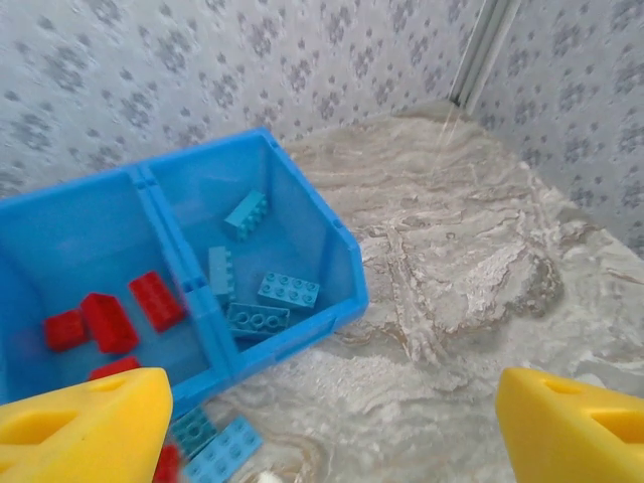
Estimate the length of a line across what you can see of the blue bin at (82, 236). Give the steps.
True size ≈ 24.6 cm
Edge pixels: (134, 164), (200, 400)
Size in pixels = sqrt((200 - 134)^2 + (400 - 164)^2) = 245 px
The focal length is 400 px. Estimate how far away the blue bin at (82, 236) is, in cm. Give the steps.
Distance = focal length * true size / size in pixels = 400 * 24.6 / 245 = 40.2 cm
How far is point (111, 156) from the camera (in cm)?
51.9
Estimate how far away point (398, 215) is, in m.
0.566
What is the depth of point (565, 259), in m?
0.547
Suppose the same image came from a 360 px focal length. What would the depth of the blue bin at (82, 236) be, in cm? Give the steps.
Distance = focal length * true size / size in pixels = 360 * 24.6 / 245 = 36.1 cm
